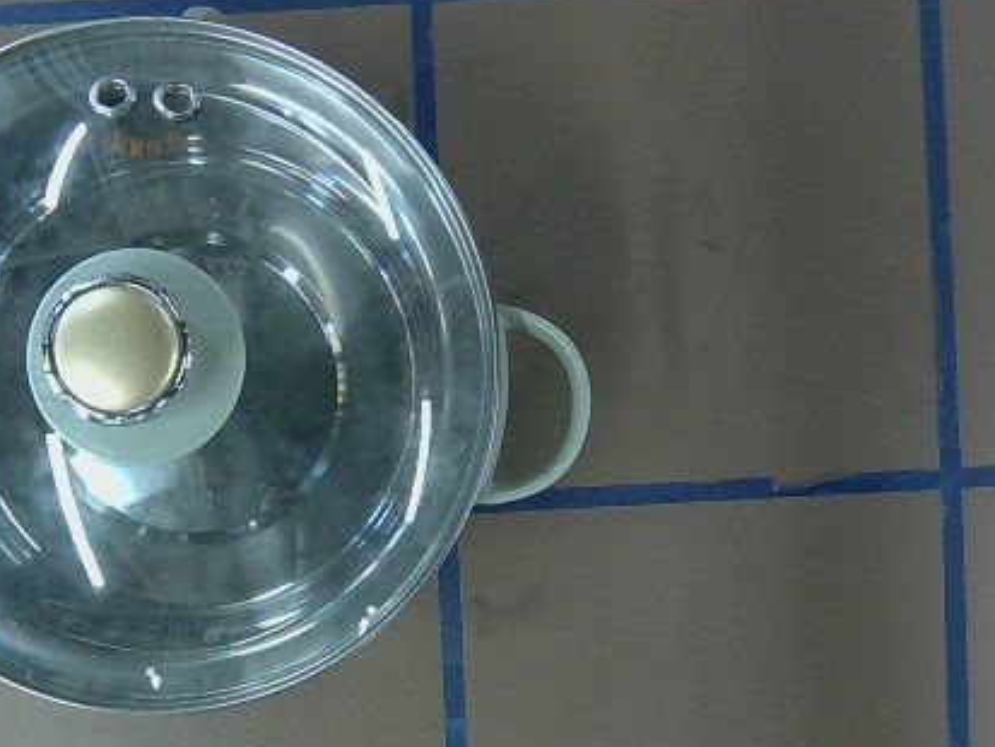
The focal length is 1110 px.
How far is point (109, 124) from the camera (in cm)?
40.2
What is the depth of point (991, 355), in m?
0.517
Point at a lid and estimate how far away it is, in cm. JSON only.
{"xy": [160, 362], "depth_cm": 32.5}
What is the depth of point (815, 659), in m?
0.523
